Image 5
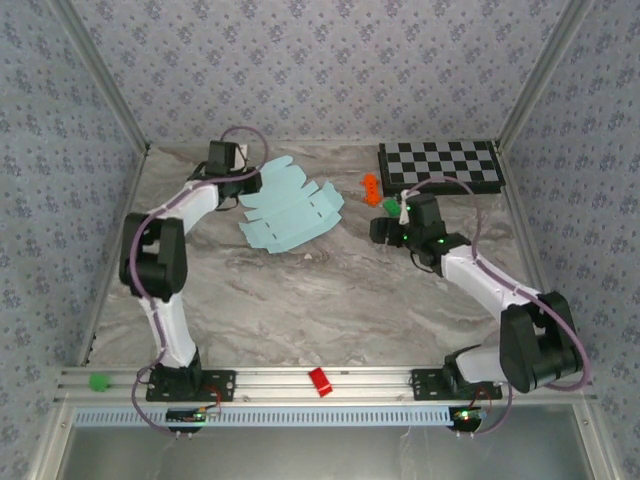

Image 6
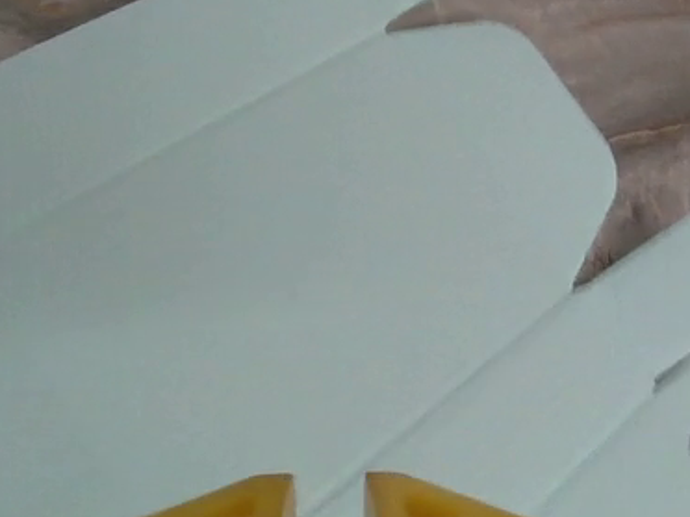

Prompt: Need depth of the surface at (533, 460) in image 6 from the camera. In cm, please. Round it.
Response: The camera is 21 centimetres from the surface at (533, 460) in image 6.

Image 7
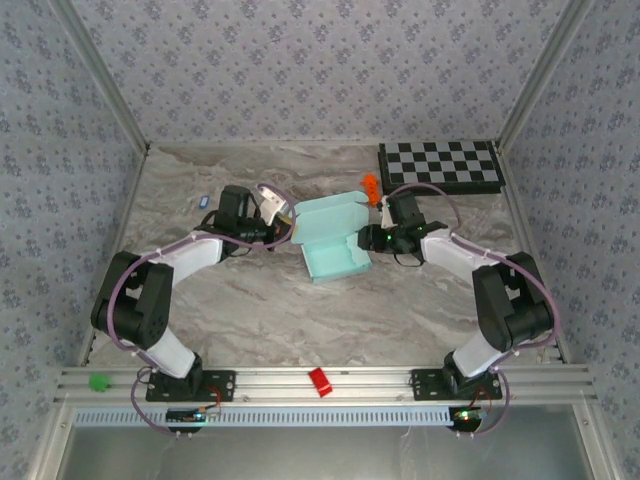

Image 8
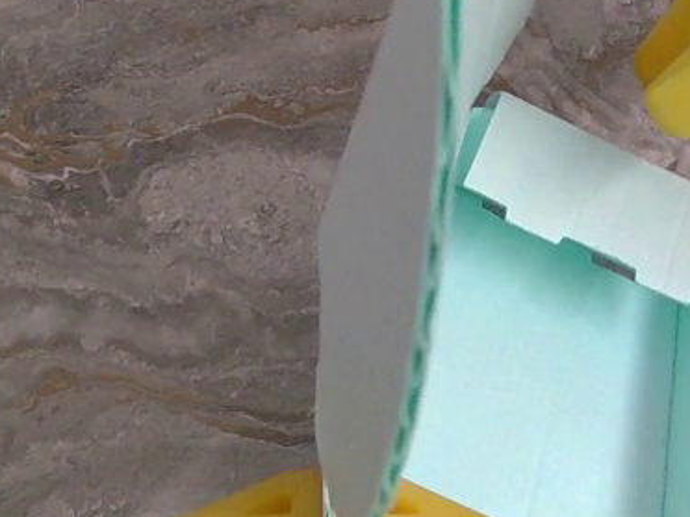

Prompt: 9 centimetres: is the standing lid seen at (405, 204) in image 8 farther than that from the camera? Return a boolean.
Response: false

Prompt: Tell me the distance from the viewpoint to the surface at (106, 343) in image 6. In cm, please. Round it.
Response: About 18 centimetres from the camera.

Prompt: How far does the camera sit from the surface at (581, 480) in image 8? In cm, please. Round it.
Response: Roughly 23 centimetres from the viewpoint.

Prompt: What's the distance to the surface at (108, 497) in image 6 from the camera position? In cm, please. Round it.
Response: That's 17 centimetres.

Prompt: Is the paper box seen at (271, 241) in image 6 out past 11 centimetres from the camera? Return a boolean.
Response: true

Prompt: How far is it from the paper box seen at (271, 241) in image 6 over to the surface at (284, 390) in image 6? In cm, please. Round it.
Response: I'd say 4 centimetres.

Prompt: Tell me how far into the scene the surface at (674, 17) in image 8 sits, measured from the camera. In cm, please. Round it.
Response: 25 centimetres or so.

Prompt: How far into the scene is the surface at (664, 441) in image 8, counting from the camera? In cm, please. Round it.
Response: I'd estimate 24 centimetres.

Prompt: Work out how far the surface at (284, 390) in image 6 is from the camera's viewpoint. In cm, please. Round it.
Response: The depth is 19 centimetres.

